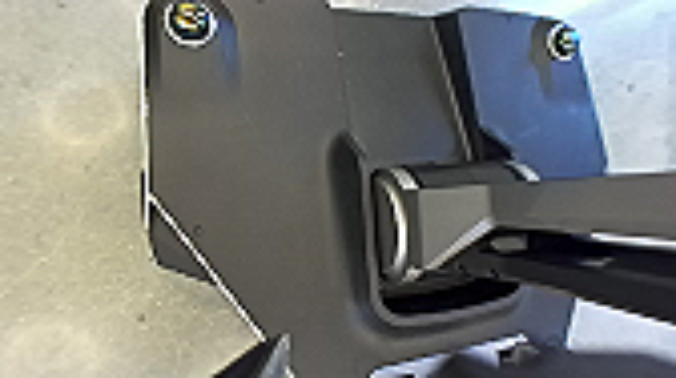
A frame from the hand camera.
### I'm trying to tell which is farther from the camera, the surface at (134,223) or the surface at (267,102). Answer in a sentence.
In this photo, of the surface at (134,223) and the surface at (267,102), the more distant one is the surface at (134,223).

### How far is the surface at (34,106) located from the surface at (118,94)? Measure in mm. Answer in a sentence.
From the surface at (34,106) to the surface at (118,94) it is 132 mm.

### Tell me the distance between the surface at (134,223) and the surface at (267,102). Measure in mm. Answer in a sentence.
Taking depth into account, the surface at (134,223) and the surface at (267,102) are 414 mm apart.

